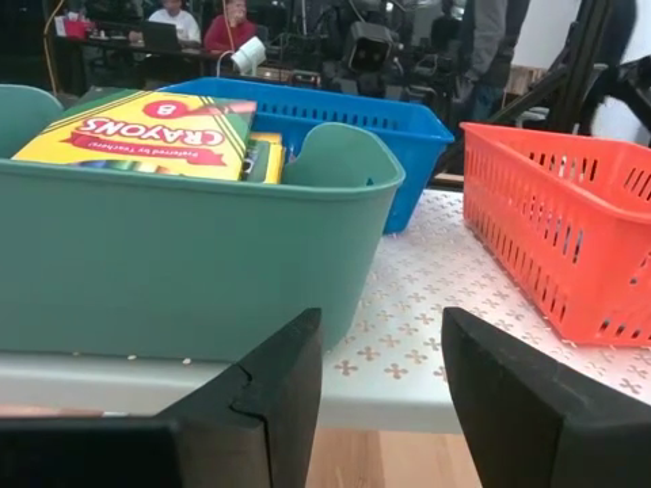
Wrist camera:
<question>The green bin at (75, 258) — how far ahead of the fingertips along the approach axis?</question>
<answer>around 2.0 cm</answer>
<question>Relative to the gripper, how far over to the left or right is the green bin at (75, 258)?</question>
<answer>8.9 cm to the left</answer>
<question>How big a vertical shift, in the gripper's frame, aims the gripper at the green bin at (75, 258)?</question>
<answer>1.0 cm up</answer>
